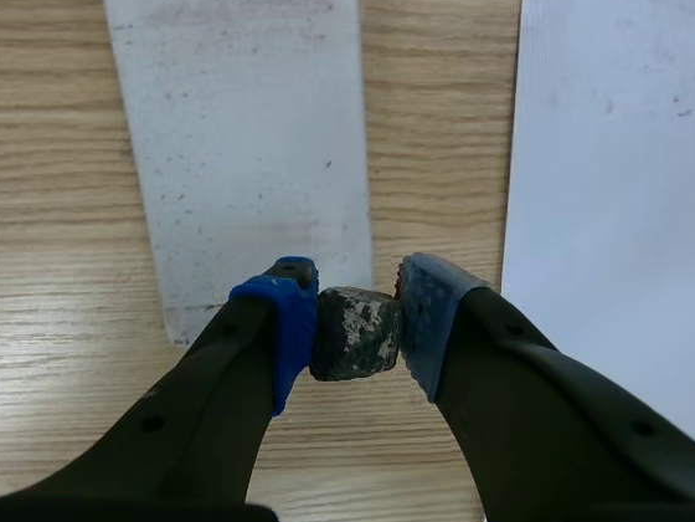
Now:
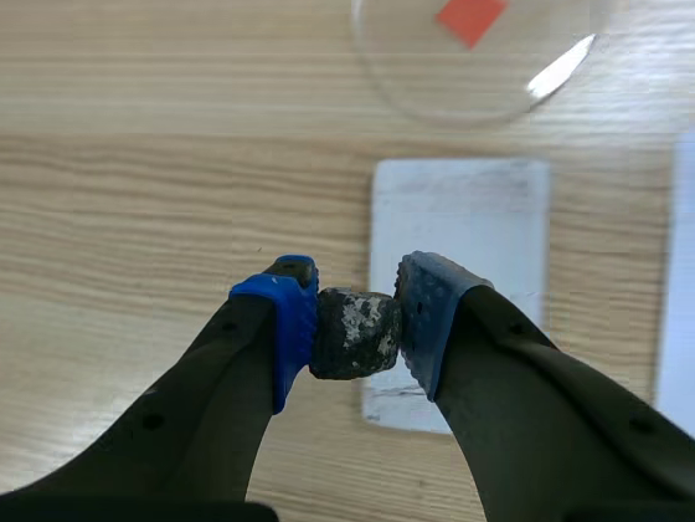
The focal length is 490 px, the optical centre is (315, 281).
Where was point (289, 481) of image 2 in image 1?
[110, 419]
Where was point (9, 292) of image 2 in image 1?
out of view
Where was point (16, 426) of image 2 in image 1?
out of view
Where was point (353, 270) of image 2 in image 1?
[119, 151]
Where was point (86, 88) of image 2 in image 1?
out of view
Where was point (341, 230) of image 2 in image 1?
[89, 95]
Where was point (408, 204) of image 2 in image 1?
[163, 44]
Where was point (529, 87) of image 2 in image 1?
out of view
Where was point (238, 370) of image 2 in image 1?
on the gripper
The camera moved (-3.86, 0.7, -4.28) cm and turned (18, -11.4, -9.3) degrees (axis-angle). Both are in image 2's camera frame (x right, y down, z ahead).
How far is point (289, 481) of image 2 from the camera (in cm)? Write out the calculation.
Match in image 1: (110, 419)
Lens distortion: small
With the camera's turn undone = (110, 419) rotated by (-18, 11.4, 9.3) degrees = (164, 558)
Shift in x = 164 - 289 = -125 px
Pixels from centre = 164 - 315 = -151 px
Depth = (focal length * move right - pixels from centre * move ahead) / shift = (490 * (-3.86) - (-151) * (-4.28)) / (-125) = (-1891.4 - 646.28) / (-125) = -2537.68 / (-125) = 20.3 cm
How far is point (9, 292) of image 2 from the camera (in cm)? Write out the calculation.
Match in image 1: out of view, so can't triangulate
Depth by eye ≈ 23.6 cm
